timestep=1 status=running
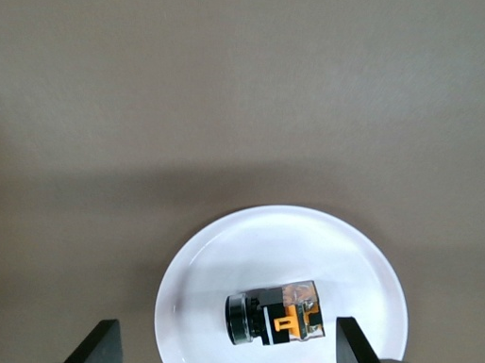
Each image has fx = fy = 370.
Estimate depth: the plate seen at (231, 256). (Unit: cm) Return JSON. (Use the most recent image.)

{"result_cm": 27.3}

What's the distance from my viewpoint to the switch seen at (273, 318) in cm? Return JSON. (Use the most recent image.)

{"result_cm": 24.5}

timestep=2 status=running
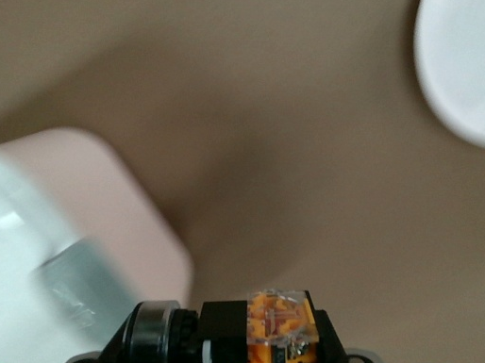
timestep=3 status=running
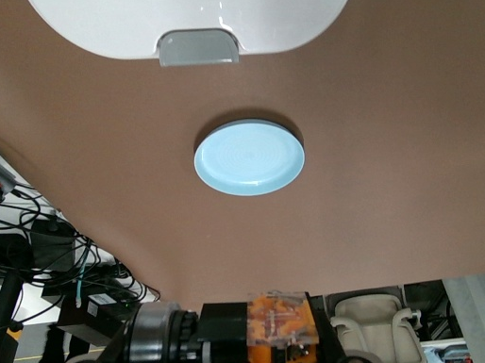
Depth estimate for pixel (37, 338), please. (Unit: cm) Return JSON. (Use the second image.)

{"result_cm": 20.6}

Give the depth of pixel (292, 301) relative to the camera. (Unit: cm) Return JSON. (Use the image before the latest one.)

{"result_cm": 13.9}

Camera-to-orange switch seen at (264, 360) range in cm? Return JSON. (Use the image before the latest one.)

{"result_cm": 11.5}

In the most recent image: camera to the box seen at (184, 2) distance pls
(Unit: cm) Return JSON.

{"result_cm": 26.9}

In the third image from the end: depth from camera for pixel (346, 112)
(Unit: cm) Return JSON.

{"result_cm": 25.9}

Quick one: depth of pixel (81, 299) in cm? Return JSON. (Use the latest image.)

{"result_cm": 104.0}

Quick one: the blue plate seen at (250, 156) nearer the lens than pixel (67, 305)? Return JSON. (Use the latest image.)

{"result": true}

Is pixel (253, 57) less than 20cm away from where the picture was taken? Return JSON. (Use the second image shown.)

{"result": false}

